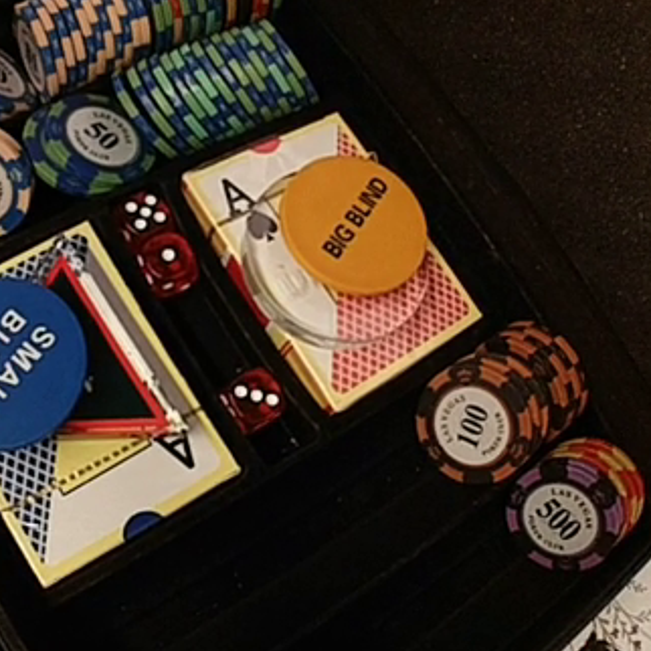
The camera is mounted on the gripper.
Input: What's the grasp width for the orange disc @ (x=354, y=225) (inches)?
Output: 1.9
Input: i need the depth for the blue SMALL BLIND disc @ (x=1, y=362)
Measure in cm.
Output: 17.5
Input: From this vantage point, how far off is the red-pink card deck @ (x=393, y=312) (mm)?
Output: 212
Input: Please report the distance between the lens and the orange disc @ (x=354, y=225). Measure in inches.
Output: 8.2
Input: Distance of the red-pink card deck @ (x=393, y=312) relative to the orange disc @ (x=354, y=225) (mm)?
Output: 29
